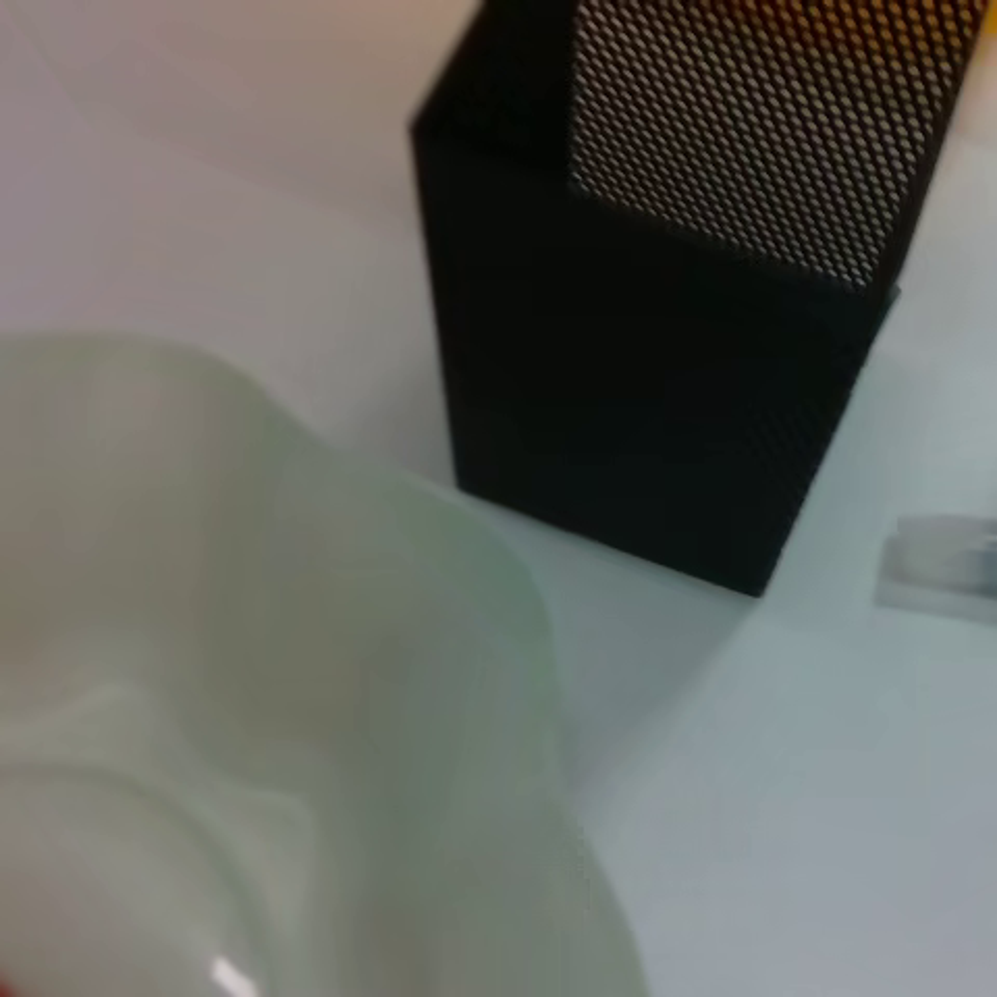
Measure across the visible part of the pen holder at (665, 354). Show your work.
Real size ~ 7.0 cm
Edge pixels: (414, 153), (892, 306)
Size in the image = sqrt((892 - 414)**2 + (306 - 153)**2) = 502 px
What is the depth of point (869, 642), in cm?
26.7
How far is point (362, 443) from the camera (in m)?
0.278
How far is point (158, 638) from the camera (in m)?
0.246
